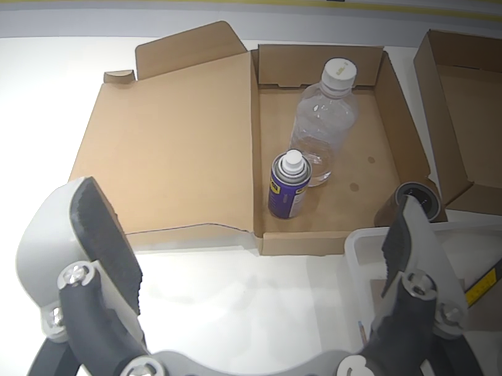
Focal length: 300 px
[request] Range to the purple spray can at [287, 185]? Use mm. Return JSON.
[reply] {"estimate_mm": 319}
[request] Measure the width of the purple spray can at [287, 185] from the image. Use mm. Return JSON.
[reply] {"estimate_mm": 41}
